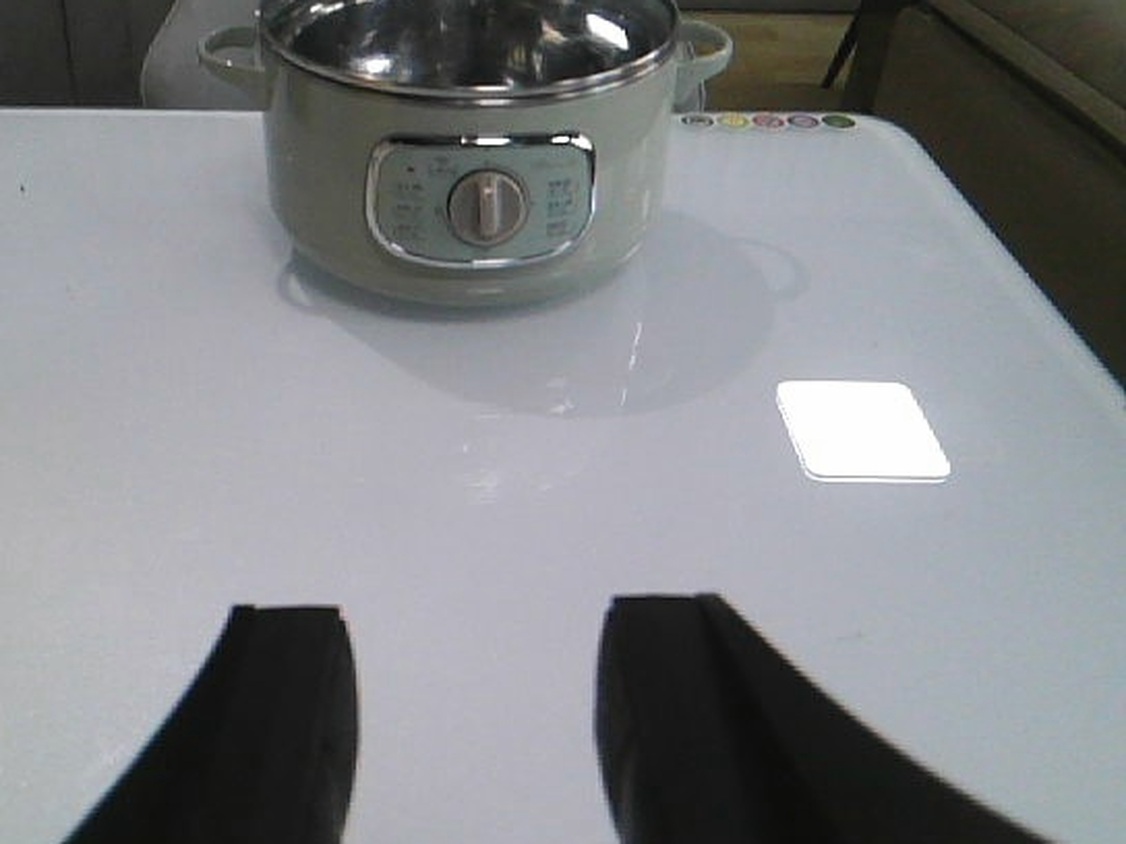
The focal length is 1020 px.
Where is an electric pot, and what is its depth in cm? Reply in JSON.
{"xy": [470, 110], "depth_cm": 50.0}
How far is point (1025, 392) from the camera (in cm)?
55.1
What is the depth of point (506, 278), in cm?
55.5
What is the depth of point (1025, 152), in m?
1.264
